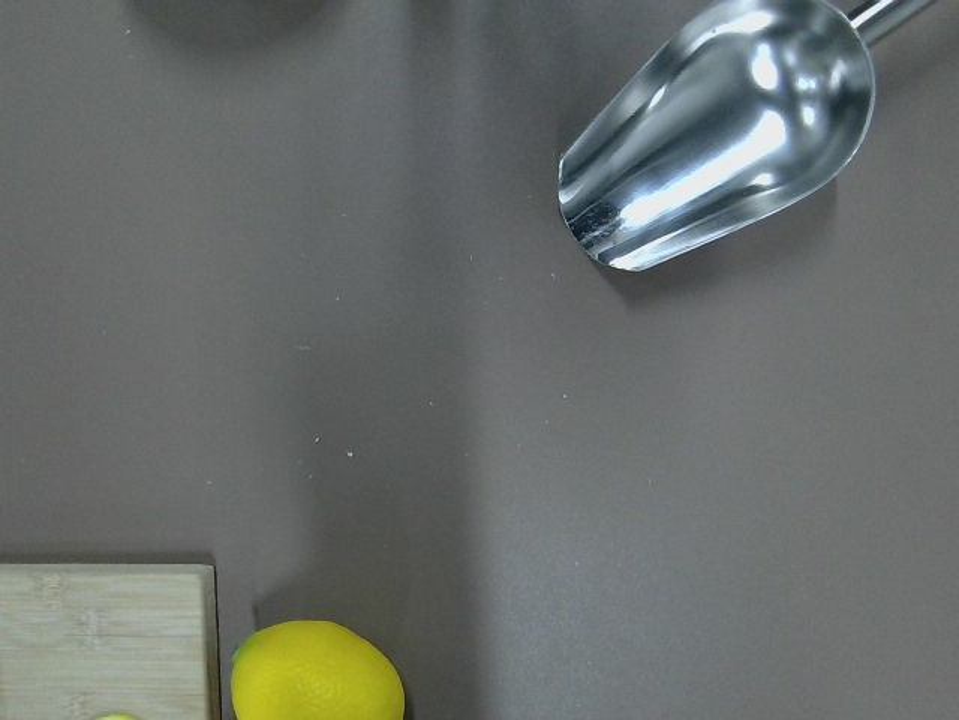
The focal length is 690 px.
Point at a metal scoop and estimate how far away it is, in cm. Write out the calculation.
Location: (718, 126)
Opposite edges: (680, 31), (813, 191)
Apparent size = √((813 − 680)² + (191 − 31)²) = 208 px
Physical size ≈ 9.7 cm
Distance from the camera = focal length × physical size ÷ apparent size = 690 × 9.7 ÷ 208 = 32.2 cm
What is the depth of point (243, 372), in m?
0.377
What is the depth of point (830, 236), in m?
0.348
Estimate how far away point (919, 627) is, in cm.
34.6
